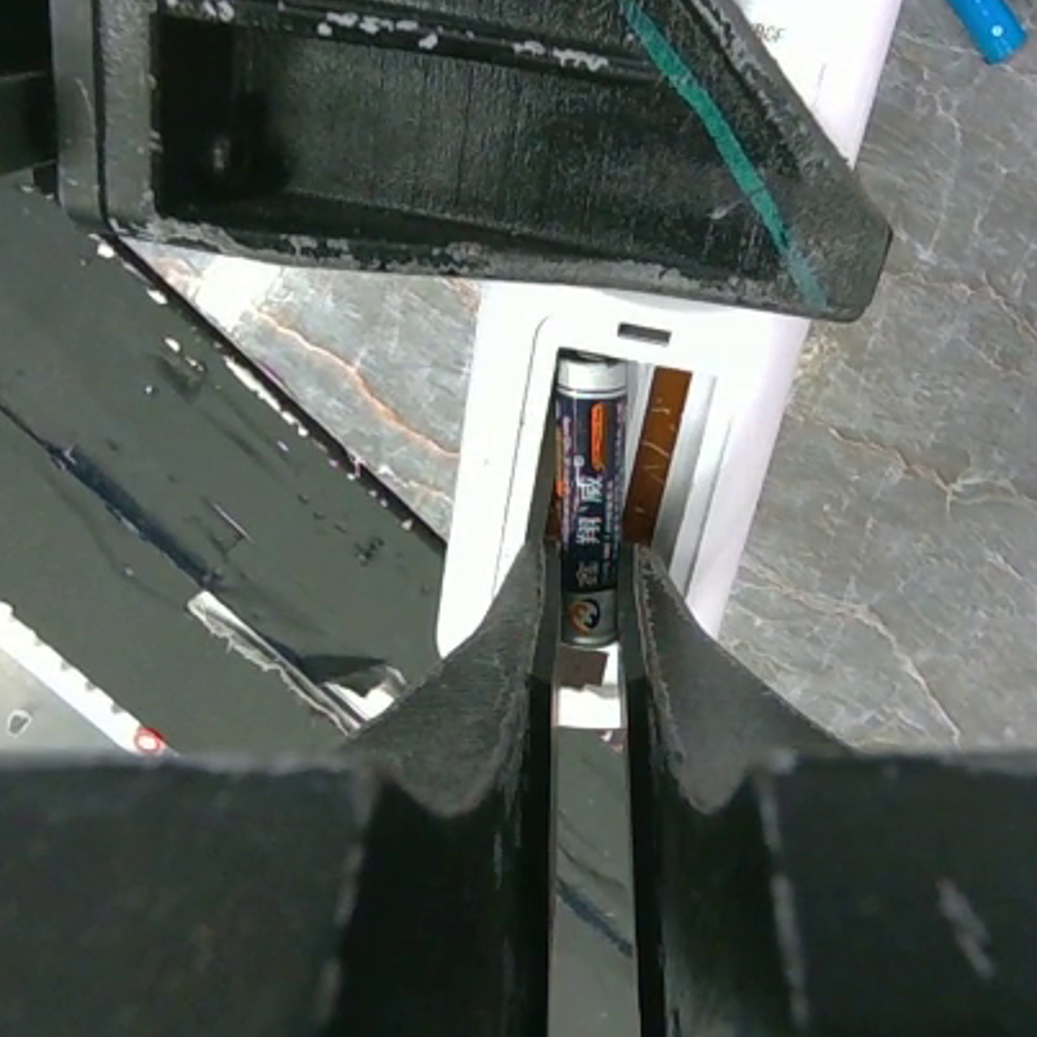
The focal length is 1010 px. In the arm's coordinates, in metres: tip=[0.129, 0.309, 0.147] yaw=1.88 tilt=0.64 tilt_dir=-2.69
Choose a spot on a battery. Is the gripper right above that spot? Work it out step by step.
Battery: pixel (590, 467)
Where the gripper would land: (587, 564)
Gap right in the picture: about 0.002 m
Gap up in the picture: about 0.018 m
Picture right, in the arm's axes = (cos(yaw), sin(yaw)) = (cos(1.88), sin(1.88)) = (-0.304, 0.953)
Picture up, in the arm's axes = (-sin(yaw), cos(yaw)) = (-0.953, -0.304)
Move = gap right * picture right + gap up * picture up = 0.002 * (-0.304, 0.953) + 0.018 * (-0.953, -0.304) = (-0.018, -0.004) m
New position = tip + move = (0.129, 0.309) + (-0.018, -0.004) = (0.111, 0.305) m
Distance to move = sqrt((-0.018)^2 + (-0.004)^2) = 0.018 m
Lined up (within 0.02 m)? 0.018 < 0.02, so yes
